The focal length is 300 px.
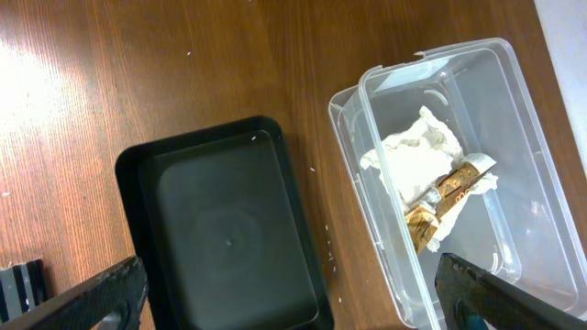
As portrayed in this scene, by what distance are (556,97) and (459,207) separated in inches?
10.06

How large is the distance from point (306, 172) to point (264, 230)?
0.09m

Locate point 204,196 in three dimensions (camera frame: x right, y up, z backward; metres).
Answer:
(-0.111, -0.038, -0.365)

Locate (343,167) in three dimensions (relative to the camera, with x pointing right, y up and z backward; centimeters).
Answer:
(6.4, -0.2, -39.6)

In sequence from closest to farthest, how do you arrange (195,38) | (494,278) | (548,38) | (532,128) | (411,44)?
1. (494,278)
2. (532,128)
3. (195,38)
4. (411,44)
5. (548,38)

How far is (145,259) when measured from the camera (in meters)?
0.34

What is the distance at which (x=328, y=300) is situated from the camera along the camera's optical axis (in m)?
0.36

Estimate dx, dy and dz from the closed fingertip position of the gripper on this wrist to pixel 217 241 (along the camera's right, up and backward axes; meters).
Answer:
(-0.093, -0.059, -0.267)

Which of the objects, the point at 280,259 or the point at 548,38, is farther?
the point at 548,38

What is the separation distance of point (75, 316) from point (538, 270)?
0.48 m

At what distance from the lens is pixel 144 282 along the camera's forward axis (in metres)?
0.10

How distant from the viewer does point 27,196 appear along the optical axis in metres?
0.34

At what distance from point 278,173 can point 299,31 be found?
196 millimetres

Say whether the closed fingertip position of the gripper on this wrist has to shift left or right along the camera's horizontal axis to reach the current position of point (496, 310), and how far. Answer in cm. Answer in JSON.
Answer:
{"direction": "right", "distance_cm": 4.8}

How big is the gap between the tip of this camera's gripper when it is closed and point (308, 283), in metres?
0.30

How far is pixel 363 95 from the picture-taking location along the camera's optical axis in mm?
297

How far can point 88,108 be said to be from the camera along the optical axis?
35.6 centimetres

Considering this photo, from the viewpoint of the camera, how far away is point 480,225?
41.5 centimetres

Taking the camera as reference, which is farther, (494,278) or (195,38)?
(195,38)

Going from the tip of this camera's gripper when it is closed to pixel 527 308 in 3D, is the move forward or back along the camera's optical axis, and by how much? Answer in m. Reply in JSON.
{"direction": "back", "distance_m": 0.034}

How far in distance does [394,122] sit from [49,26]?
452mm

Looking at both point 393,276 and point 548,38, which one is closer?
point 393,276

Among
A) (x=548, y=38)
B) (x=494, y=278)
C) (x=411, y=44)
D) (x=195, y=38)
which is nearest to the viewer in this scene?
(x=494, y=278)

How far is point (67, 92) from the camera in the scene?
354 millimetres

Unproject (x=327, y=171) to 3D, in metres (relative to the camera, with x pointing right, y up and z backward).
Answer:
(0.043, -0.008, -0.393)

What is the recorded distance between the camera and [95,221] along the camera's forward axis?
1.136ft

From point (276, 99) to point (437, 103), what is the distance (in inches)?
8.99
